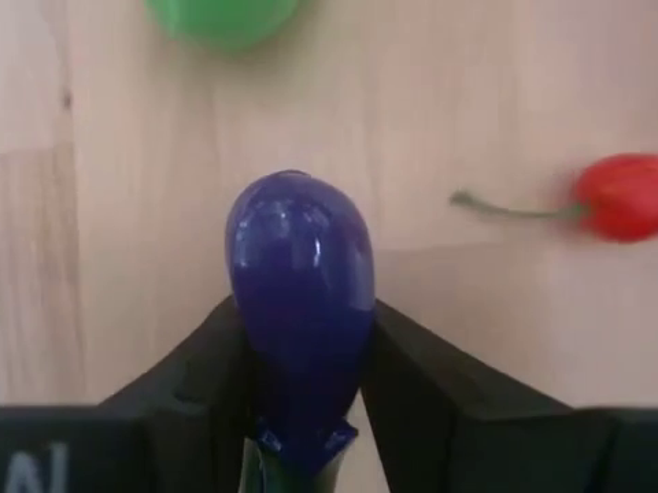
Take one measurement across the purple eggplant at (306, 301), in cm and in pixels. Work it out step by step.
Physical size ≈ 5.9 cm
Edges: (286, 172), (332, 460)
Size in pixels = sqrt((332 - 286)^2 + (460 - 172)^2) = 292 px
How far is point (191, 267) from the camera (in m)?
0.140
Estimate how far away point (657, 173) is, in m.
0.110
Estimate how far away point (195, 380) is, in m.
0.062
